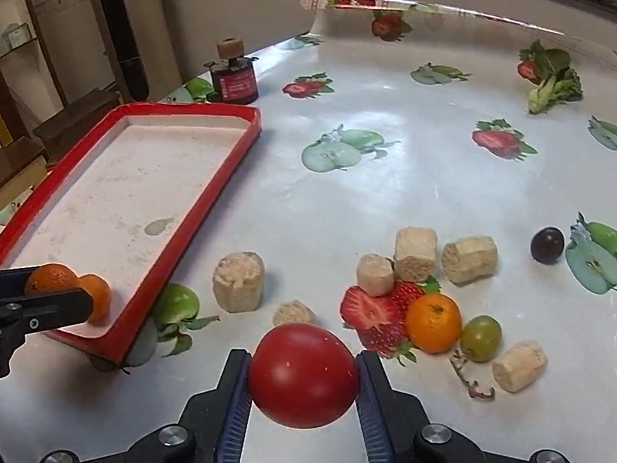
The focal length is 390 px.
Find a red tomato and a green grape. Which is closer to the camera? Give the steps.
Red tomato: at (303, 375), depth ≈ 10.2 cm
Green grape: at (482, 335), depth ≈ 20.6 cm
Compare the depths: 10.2 < 20.6
Closer to the camera: red tomato
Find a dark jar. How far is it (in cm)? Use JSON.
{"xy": [232, 73], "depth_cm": 44.8}
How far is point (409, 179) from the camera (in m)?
0.338
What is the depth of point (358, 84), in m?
0.491
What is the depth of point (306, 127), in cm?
42.2
